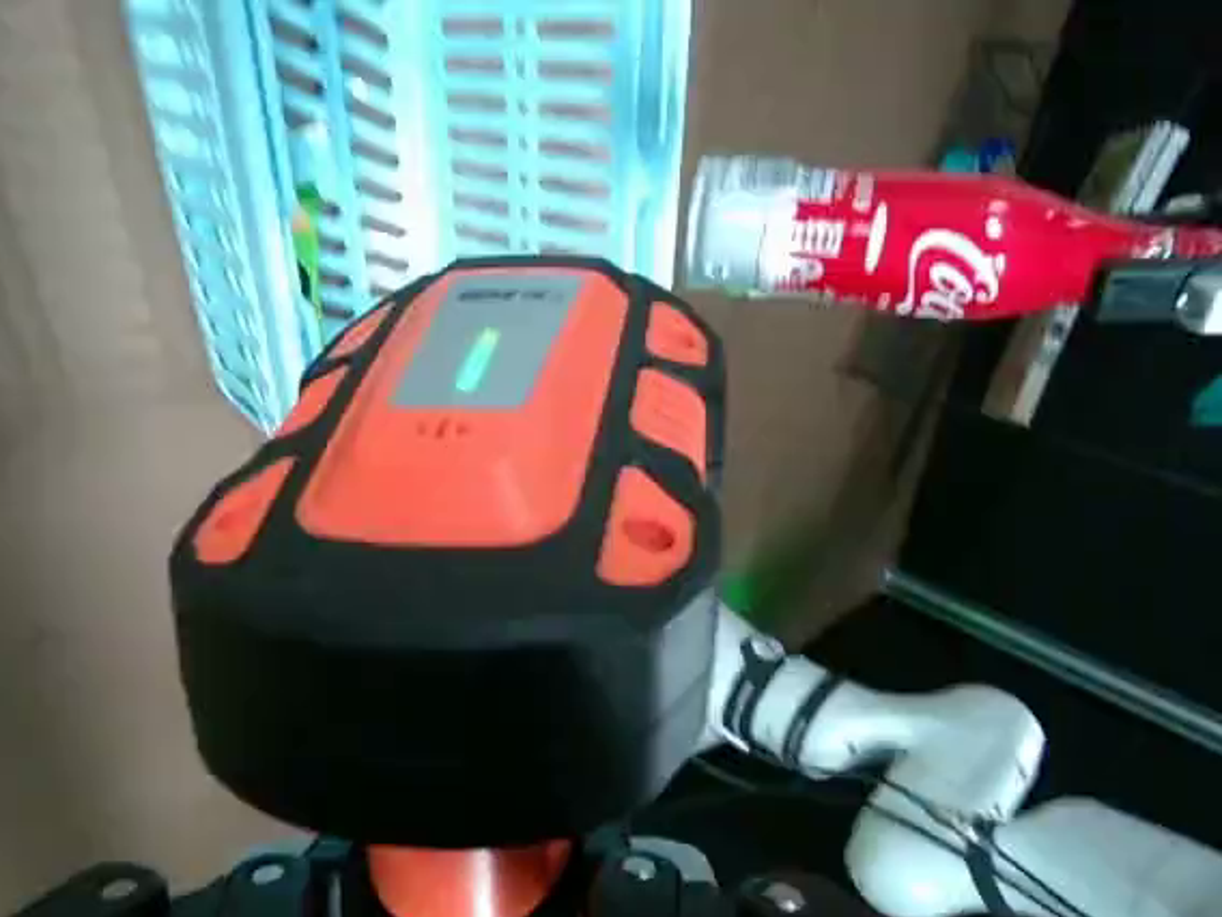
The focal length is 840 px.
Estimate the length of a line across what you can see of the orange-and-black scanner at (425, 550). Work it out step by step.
Real size ≈ 5.8 cm
Endpoints: (175, 546), (717, 556)
Size in pixels = √((717 - 175)² + (556 - 546)²) = 542 px
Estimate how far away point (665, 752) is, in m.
0.09
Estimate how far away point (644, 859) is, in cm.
11.6
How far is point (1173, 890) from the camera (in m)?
0.62
